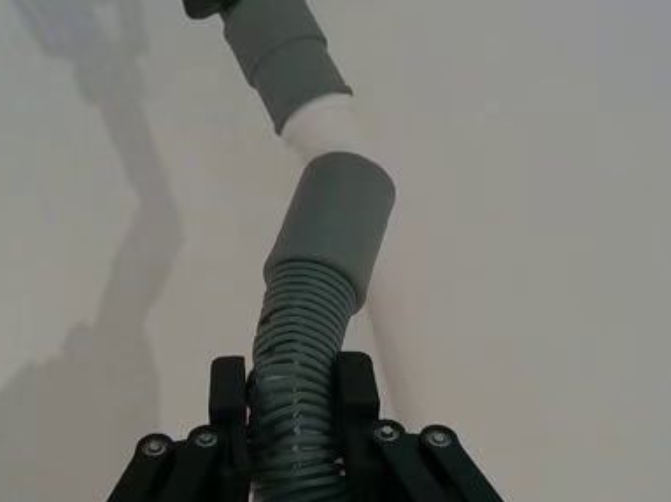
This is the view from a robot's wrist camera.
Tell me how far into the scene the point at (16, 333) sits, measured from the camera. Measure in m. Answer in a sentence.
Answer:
From the viewpoint of this photo, the point at (16, 333) is 0.250 metres away.
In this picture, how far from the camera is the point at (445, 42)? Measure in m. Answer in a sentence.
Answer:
From the lens, the point at (445, 42) is about 0.475 metres away.
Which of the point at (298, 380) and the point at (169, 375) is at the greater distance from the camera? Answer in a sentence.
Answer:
As for the point at (298, 380) and the point at (169, 375), the farther away is the point at (169, 375).
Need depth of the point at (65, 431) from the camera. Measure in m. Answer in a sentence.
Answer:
The distance from the camera to the point at (65, 431) comes out to 0.251 metres.
